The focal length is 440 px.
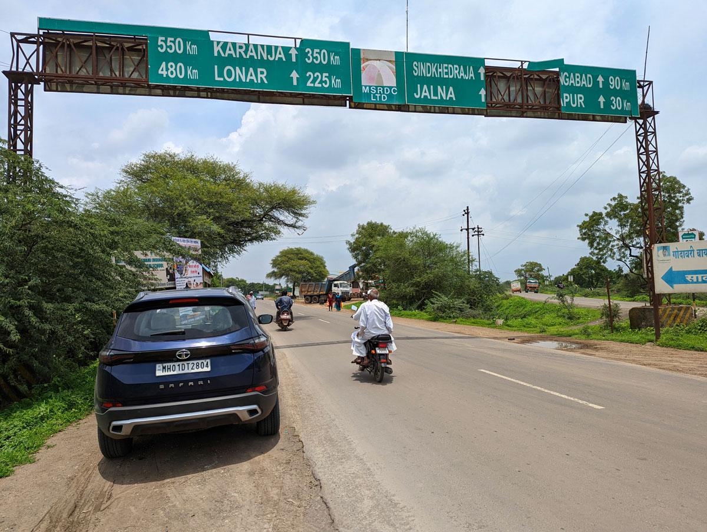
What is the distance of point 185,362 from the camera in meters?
4.41

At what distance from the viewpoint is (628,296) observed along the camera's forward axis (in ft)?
159

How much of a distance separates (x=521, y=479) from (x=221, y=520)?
2.49 metres

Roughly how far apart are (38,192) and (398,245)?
2785 cm

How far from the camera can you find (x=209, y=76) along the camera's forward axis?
39.3ft

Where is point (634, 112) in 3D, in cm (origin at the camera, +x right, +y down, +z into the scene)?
(939, -513, 1488)

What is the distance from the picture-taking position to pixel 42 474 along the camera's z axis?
14.4ft

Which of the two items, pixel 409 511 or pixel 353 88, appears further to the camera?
pixel 353 88

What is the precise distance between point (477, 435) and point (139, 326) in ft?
12.6

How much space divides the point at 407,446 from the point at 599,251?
124 feet

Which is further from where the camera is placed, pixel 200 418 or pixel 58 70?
pixel 58 70

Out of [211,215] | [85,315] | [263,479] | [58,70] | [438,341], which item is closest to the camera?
[263,479]

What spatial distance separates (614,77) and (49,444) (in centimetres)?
1762

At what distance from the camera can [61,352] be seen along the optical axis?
7371 mm

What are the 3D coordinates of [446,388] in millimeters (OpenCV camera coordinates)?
(1551, 2040, 7387)

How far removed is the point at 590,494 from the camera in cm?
354

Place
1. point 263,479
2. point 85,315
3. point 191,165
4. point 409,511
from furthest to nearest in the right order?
point 191,165 → point 85,315 → point 263,479 → point 409,511

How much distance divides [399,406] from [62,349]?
556cm

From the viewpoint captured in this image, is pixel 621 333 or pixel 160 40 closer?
pixel 160 40

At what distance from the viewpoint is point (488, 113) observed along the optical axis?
14.1 meters

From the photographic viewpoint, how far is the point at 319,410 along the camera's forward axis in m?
6.29

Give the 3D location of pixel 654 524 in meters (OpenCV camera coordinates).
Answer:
(2.09, 1.79, 3.08)

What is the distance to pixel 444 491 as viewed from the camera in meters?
3.66
